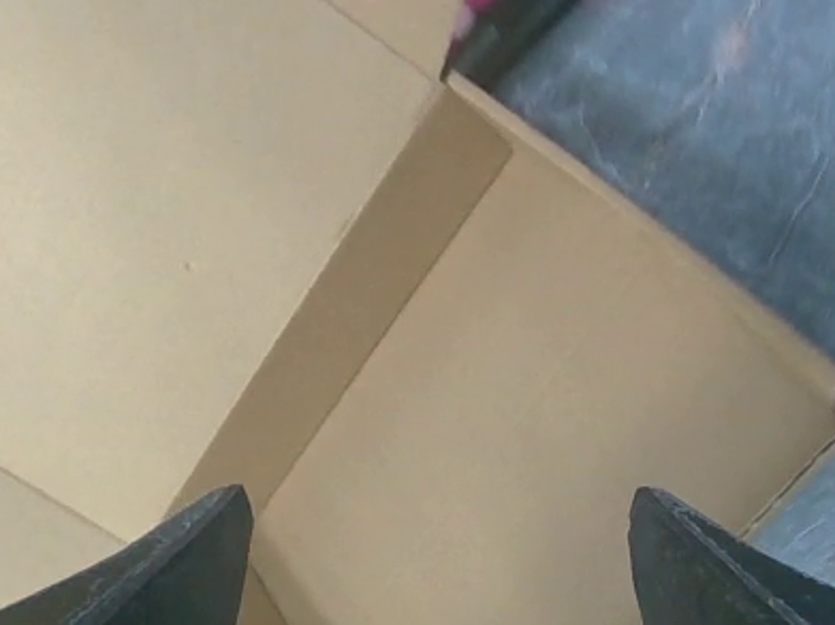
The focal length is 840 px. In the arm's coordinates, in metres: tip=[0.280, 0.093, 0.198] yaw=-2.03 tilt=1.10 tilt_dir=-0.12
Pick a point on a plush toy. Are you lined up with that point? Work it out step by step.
Plush toy: at (483, 1)
Spot straight below the gripper: (725, 503)
Offset right in the image ≈ -0.088 m
Offset up in the image ≈ 0.218 m
Image right, in the arm's axes = (cos(yaw), sin(yaw)) = (cos(-2.03), sin(-2.03)) = (-0.443, -0.896)
Image up, in the arm's axes = (-sin(yaw), cos(yaw)) = (0.896, -0.443)
Move = offset right × image right + offset up × image up = -0.088 × (-0.443, -0.896) + 0.218 × (0.896, -0.443) = (0.234, -0.018) m
New position = tip + move = (0.280, 0.093) + (0.234, -0.018) = (0.514, 0.075) m
Length of the move = √(0.234² + (-0.018)²) = 0.235 m
Lined up (within 0.02 m)? 0.235 ≥ 0.02, so no
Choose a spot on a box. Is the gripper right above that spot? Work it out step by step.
Box: at (150, 225)
Spot straight below the gripper: (725, 503)
Offset right in the image ≈ -0.190 m
Offset up in the image ≈ 0.112 m
Image right, in the arm's axes = (cos(yaw), sin(yaw)) = (cos(-2.03), sin(-2.03)) = (-0.443, -0.896)
Image up, in the arm's axes = (-sin(yaw), cos(yaw)) = (0.896, -0.443)
Move = offset right × image right + offset up × image up = -0.190 × (-0.443, -0.896) + 0.112 × (0.896, -0.443) = (0.185, 0.121) m
New position = tip + move = (0.280, 0.093) + (0.185, 0.121) = (0.465, 0.214) m
Length of the move = √(0.185² + 0.121²) = 0.221 m
Lined up (within 0.02 m)? 0.221 ≥ 0.02, so no
